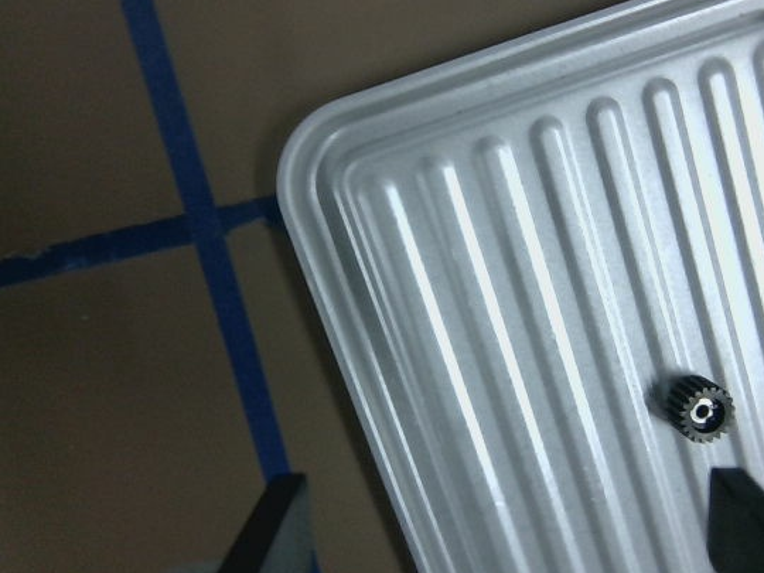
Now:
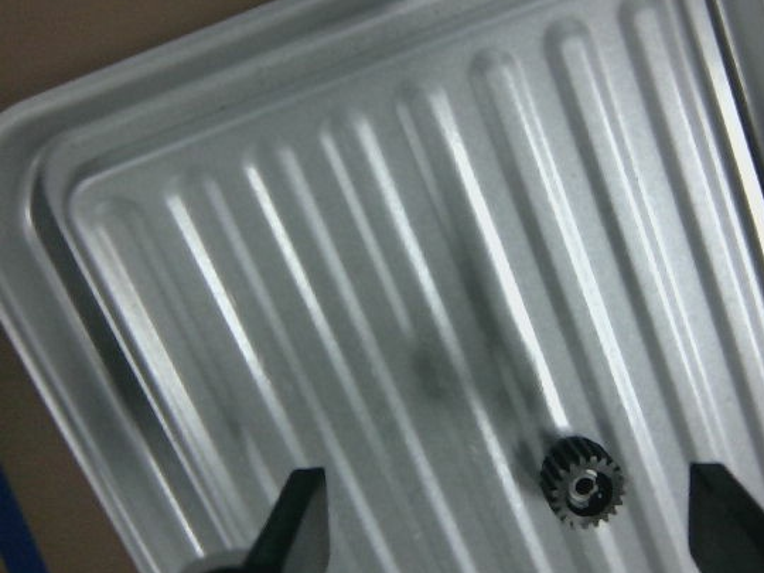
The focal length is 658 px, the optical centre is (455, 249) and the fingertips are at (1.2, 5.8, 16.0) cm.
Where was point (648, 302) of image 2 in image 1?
[757, 274]
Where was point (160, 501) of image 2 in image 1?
[382, 403]
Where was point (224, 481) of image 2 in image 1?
[430, 395]
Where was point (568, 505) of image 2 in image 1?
[691, 424]
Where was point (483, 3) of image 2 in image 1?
[655, 44]
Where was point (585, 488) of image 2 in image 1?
[703, 413]
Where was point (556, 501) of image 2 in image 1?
[683, 420]
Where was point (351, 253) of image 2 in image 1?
[543, 225]
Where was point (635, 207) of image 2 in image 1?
[753, 201]
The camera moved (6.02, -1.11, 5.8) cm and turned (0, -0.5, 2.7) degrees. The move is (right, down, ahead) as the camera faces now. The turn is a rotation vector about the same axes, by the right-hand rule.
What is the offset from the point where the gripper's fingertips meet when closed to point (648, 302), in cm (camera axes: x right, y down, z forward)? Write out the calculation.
Same point in image 1: (757, 274)
Lens distortion: small
Corrected for the turn = (757, 274) rotated by (0, 0.5, -2.7) degrees = (765, 260)
Disparity in x = 765 - 648 = 117 px
Pixels from centre = 765 - 455 = 310 px
Depth = (focal length * move right - pixels from centre * move ahead) / disparity = (658 * 6.02 - 310 * 5.8) / 117 = (3961.16 - 1798) / 117 = 2163.16 / 117 = 18.5 cm
Right of the camera = (x - centre x) * depth / focal length = (648 - 455) * 18.5 / 658 = 5.4 cm
Down from the camera = (y - centre y) * depth / focal length = (302 - 249) * 18.5 / 658 = 1.5 cm
From the fingertips = (right, down, depth) - fingertips = (5.4, 1.5, 18.5) - (1.2, 5.8, 16.0) = (4.2, -4.3, 2.5) cm
Between the fingers? no
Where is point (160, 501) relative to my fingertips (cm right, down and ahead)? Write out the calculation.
Same point in image 1: (382, 403)
Lens distortion: small
Corrected for the turn = (382, 403) rotated by (0, 0.5, -2.7) degrees = (395, 406)
Disparity in x = 395 - 160 = 235 px
Pixels from centre = 395 - 455 = -60 px
Depth = (focal length * move right - pixels from centre * move ahead) / disparity = (658 * 6.02 - (-60) * 5.8) / 235 = (3961.16 - (-348)) / 235 = 4309.16 / 235 = 18.3 cm
Right of the camera = (x - centre x) * depth / focal length = (160 - 455) * 18.3 / 658 = -8.2 cm
Down from the camera = (y - centre y) * depth / focal length = (501 - 249) * 18.3 / 658 = 7.0 cm
From the fingertips = (right, down, depth) - fingertips = (-8.2, 7.0, 18.3) - (1.2, 5.8, 16.0) = (-9.4, 1.2, 2.3) cm
Between the fingers? no
